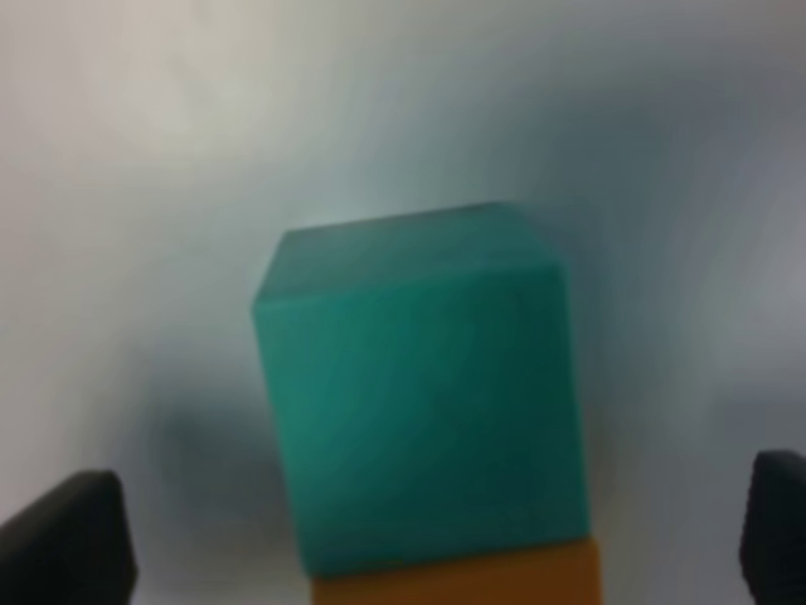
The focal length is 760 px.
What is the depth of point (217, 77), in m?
0.13
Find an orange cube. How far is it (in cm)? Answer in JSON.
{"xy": [460, 582], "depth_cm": 11.1}
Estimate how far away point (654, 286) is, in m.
0.14
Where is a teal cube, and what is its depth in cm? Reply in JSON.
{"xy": [422, 391], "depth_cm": 10.5}
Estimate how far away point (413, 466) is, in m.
0.11
